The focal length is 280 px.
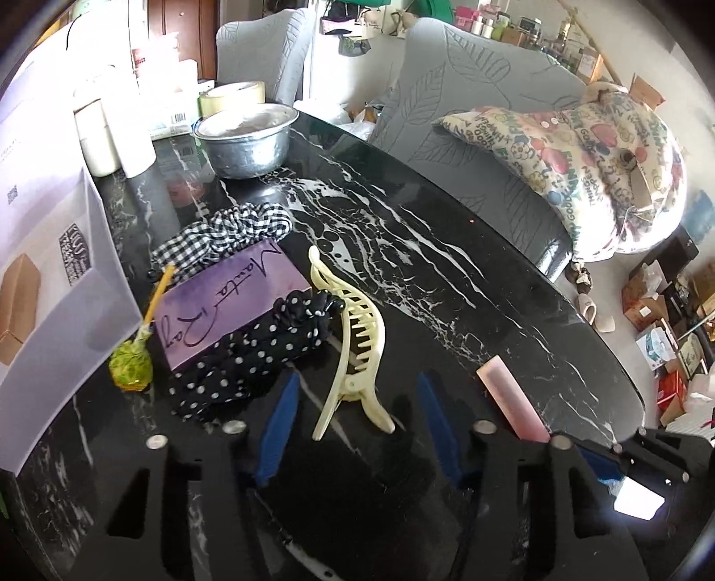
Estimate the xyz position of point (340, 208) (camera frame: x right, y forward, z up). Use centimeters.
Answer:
(-1.3, 21.2, 7.6)

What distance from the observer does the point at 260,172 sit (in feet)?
0.71

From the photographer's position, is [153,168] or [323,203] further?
[153,168]

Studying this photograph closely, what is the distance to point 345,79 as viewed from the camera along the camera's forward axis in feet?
5.05

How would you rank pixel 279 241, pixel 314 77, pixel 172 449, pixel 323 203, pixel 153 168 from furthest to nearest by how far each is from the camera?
pixel 314 77 → pixel 153 168 → pixel 323 203 → pixel 279 241 → pixel 172 449

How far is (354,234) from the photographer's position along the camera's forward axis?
0.646ft

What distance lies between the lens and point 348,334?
0.14 metres

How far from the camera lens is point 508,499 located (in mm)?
45

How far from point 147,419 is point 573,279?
173.8 cm

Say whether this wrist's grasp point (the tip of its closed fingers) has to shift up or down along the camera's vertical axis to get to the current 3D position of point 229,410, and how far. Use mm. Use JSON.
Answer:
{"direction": "down", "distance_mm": 20}

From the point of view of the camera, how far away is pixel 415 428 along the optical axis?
0.421 ft

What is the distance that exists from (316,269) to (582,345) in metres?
0.22

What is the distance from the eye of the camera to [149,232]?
181mm

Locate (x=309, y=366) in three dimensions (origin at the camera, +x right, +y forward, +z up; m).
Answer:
(-0.024, 0.141, -0.034)

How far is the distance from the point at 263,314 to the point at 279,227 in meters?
0.07

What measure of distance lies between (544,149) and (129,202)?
1.490 ft

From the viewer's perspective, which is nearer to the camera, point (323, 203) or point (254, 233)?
point (254, 233)

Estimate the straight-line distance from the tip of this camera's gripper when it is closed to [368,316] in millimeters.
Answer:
31

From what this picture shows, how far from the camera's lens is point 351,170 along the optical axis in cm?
24.8

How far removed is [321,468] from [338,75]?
2208 mm

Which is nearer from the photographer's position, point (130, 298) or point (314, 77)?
point (130, 298)

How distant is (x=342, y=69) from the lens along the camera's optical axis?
1451mm

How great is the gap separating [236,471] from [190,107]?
431 millimetres

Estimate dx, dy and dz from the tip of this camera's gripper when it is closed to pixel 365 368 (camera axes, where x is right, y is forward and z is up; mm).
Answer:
(5, 3, 2)

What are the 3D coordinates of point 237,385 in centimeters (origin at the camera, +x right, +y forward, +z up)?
(-5.4, 11.2, -3.7)

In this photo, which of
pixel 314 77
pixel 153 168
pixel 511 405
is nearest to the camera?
pixel 511 405

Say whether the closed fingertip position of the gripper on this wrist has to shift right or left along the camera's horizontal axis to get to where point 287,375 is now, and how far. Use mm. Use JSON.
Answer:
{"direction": "left", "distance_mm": 28}
